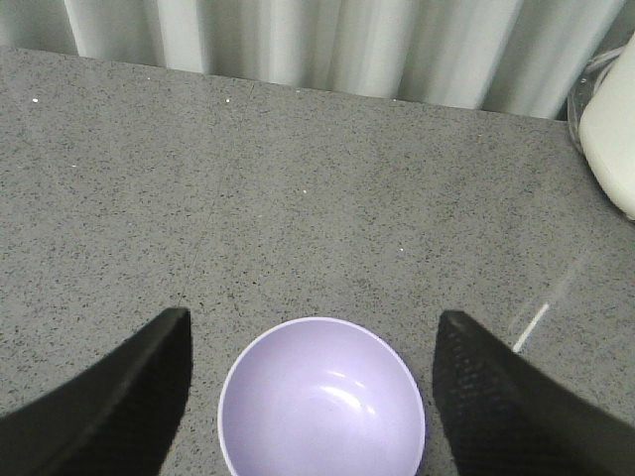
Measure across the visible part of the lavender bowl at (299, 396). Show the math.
True span ≈ 12.9 cm
Edge pixels: (220, 396), (420, 396)
Apparent span = 420 − 220 = 200 px
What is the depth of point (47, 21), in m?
0.68
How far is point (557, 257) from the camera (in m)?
0.50
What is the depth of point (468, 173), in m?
0.57
